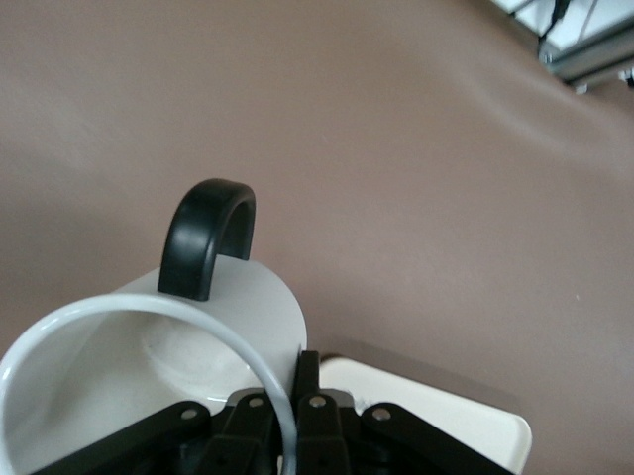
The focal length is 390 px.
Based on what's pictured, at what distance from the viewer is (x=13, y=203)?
0.333 m

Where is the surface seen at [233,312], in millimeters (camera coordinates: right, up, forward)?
(-25, -21, 112)

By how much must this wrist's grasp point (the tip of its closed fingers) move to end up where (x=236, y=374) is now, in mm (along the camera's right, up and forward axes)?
(-28, 2, 9)

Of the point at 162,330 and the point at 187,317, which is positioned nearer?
the point at 187,317

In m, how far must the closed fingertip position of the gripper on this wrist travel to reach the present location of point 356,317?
0.261

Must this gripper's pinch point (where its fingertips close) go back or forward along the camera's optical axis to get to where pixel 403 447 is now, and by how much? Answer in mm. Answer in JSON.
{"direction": "back", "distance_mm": 68}

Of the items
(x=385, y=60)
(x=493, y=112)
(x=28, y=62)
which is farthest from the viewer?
(x=493, y=112)

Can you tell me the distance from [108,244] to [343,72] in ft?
0.948

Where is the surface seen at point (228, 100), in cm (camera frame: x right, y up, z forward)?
(-9.0, 13.8, 37.4)

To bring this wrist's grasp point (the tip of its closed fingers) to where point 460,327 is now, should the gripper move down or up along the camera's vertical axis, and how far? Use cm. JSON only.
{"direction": "down", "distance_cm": 3.9}

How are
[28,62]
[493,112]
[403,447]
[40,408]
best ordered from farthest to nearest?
[493,112] > [28,62] > [40,408] > [403,447]

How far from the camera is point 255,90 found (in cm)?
38.0

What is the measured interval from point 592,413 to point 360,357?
1.154 feet

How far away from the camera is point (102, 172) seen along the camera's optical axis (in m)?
0.349

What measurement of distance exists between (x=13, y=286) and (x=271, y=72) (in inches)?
12.17

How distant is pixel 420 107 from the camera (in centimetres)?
42.6

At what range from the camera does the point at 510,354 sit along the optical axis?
0.475m

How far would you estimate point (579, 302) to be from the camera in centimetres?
49.8

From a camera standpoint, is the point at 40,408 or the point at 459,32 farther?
the point at 459,32

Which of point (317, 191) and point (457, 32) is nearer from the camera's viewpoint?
point (317, 191)

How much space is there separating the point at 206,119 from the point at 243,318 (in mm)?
305

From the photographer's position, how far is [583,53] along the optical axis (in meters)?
0.432

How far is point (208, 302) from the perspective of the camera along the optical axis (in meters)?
0.109

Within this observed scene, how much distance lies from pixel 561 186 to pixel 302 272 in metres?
0.347

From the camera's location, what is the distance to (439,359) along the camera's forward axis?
44.9 centimetres

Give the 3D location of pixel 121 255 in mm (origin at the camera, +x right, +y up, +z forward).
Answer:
(-186, -13, 357)

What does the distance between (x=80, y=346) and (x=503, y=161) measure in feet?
1.518
